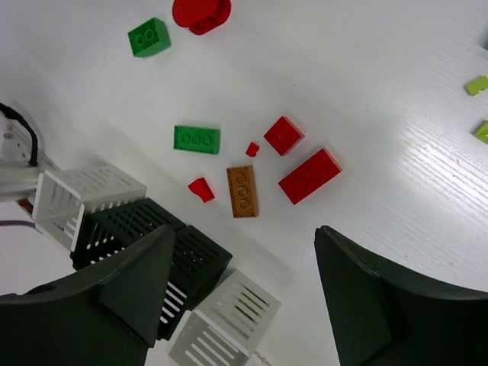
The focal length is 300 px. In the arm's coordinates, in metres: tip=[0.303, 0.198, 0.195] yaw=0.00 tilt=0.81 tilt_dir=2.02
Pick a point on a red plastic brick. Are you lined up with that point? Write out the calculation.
Red plastic brick: at (319, 169)
Spot straight below the gripper: (319, 182)
Offset right in the picture: about -0.001 m
Offset up in the picture: about 0.014 m
Picture right, in the arm's axes = (cos(yaw), sin(yaw)) = (cos(0.00), sin(0.00)) = (1.000, 0.000)
Picture up, in the arm's axes = (-sin(yaw), cos(yaw)) = (0.000, 1.000)
Move = offset right * picture right + offset up * picture up = -0.001 * (1.000, 0.000) + 0.014 * (0.000, 1.000) = (-0.001, 0.014) m
Goal = tip + move = (0.303, 0.198) + (-0.001, 0.014) = (0.302, 0.212) m
Distance to move = sqrt((-0.001)^2 + 0.014^2) = 0.014 m
Lined up (within 0.02 m)? 0.014 < 0.02, so yes
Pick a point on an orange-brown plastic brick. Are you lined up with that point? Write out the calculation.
Orange-brown plastic brick: at (239, 175)
Spot straight below the gripper: (319, 182)
Offset right in the picture: about -0.098 m
Offset up in the picture: about 0.003 m
Picture right, in the arm's axes = (cos(yaw), sin(yaw)) = (cos(0.00), sin(0.00)) = (1.000, 0.000)
Picture up, in the arm's axes = (-sin(yaw), cos(yaw)) = (0.000, 1.000)
Move = offset right * picture right + offset up * picture up = -0.098 * (1.000, 0.000) + 0.003 * (0.000, 1.000) = (-0.098, 0.003) m
Goal = tip + move = (0.303, 0.198) + (-0.098, 0.003) = (0.205, 0.201) m
Distance to move = sqrt((-0.098)^2 + 0.003^2) = 0.098 m
Lined up (within 0.02 m)? 0.098 >= 0.02, so no
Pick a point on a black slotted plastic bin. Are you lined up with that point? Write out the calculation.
Black slotted plastic bin: at (109, 230)
Spot straight below the gripper: (319, 182)
Offset right in the picture: about -0.216 m
Offset up in the picture: about -0.055 m
Picture right, in the arm's axes = (cos(yaw), sin(yaw)) = (cos(0.00), sin(0.00)) = (1.000, 0.000)
Picture up, in the arm's axes = (-sin(yaw), cos(yaw)) = (0.000, 1.000)
Move = offset right * picture right + offset up * picture up = -0.216 * (1.000, 0.000) + (-0.055) * (0.000, 1.000) = (-0.216, -0.055) m
Goal = tip + move = (0.303, 0.198) + (-0.216, -0.055) = (0.087, 0.143) m
Distance to move = sqrt((-0.216)^2 + (-0.055)^2) = 0.223 m
Lined up (within 0.02 m)? 0.223 >= 0.02, so no
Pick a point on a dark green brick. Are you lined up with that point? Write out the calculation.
Dark green brick: at (191, 139)
Spot straight below the gripper: (319, 182)
Offset right in the picture: about -0.166 m
Offset up in the picture: about 0.047 m
Picture right, in the arm's axes = (cos(yaw), sin(yaw)) = (cos(0.00), sin(0.00)) = (1.000, 0.000)
Picture up, in the arm's axes = (-sin(yaw), cos(yaw)) = (0.000, 1.000)
Move = offset right * picture right + offset up * picture up = -0.166 * (1.000, 0.000) + 0.047 * (0.000, 1.000) = (-0.166, 0.047) m
Goal = tip + move = (0.303, 0.198) + (-0.166, 0.047) = (0.137, 0.245) m
Distance to move = sqrt((-0.166)^2 + 0.047^2) = 0.173 m
Lined up (within 0.02 m)? 0.173 >= 0.02, so no
